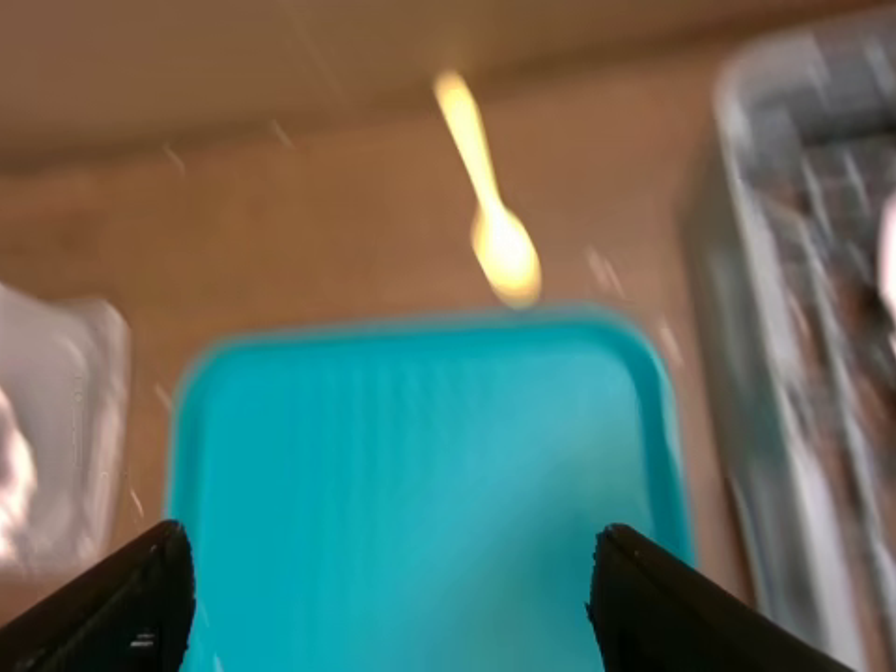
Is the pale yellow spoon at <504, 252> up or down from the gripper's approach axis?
down

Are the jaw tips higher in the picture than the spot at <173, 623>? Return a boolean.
True

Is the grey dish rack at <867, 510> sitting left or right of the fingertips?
right

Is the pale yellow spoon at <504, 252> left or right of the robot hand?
right

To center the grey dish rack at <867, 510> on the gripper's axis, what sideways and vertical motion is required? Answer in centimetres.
right: 21.4 and down: 11.4

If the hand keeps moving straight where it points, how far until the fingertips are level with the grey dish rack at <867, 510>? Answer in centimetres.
14.2

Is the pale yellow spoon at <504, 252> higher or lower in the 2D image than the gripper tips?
Higher

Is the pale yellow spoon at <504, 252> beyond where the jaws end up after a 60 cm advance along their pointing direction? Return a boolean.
False

